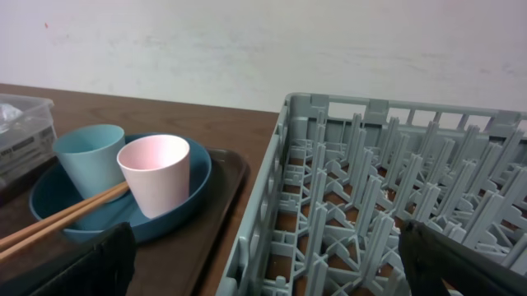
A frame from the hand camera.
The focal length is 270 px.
(1) Which way and how far, horizontally and vertically, to line the fingers up with the brown tray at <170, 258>? Reply in plain English.
Solution: Needs 96 millimetres to the left and 154 millimetres down to point at the brown tray.
(2) what sideways move puts the gripper in line with the pale-pink cup at <154, 157>? Tell me briefly.
Solution: Close to 131 millimetres to the left.
(3) Is the light-blue cup at <77, 145> located at the right of the gripper, in this picture? Return a boolean.
Solution: False
(4) How far does the hand need to go straight ahead to be even with the brown tray? Tell me briefly.
Solution: Approx. 135 millimetres.
